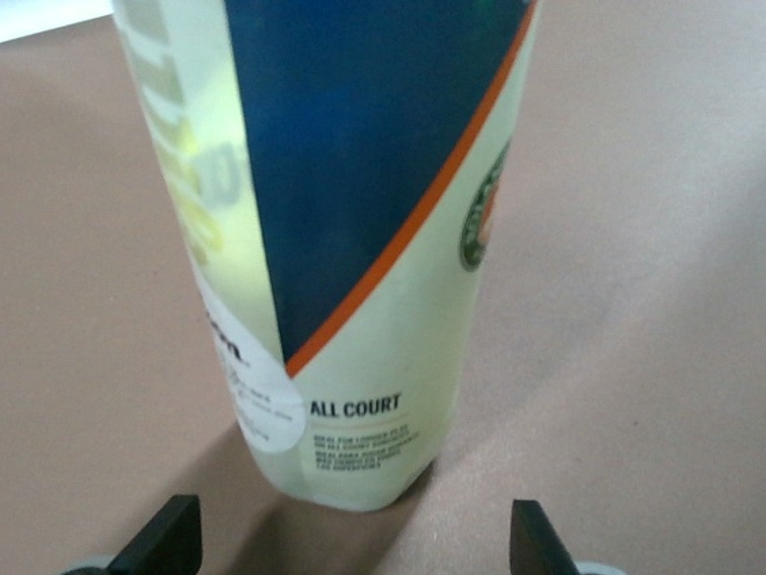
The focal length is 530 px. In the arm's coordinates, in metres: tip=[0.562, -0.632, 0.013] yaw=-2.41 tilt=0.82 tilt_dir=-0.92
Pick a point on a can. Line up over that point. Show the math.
Can: pixel (344, 244)
Spot straight below the gripper: (356, 546)
Offset right in the picture ≈ -0.005 m
Offset up in the picture ≈ 0.011 m
Picture right, in the arm's axes = (cos(yaw), sin(yaw)) = (cos(-2.41), sin(-2.41)) = (-0.744, -0.668)
Picture up, in the arm's axes = (-sin(yaw), cos(yaw)) = (0.668, -0.744)
Move = offset right * picture right + offset up * picture up = -0.005 * (-0.744, -0.668) + 0.011 * (0.668, -0.744) = (0.011, -0.005) m
Goal = tip + move = (0.562, -0.632) + (0.011, -0.005) = (0.573, -0.637) m
Distance to move = sqrt(0.011^2 + (-0.005)^2) = 0.012 m
Lined up before the move (within 0.02 m)? 0.012 < 0.02, so yes
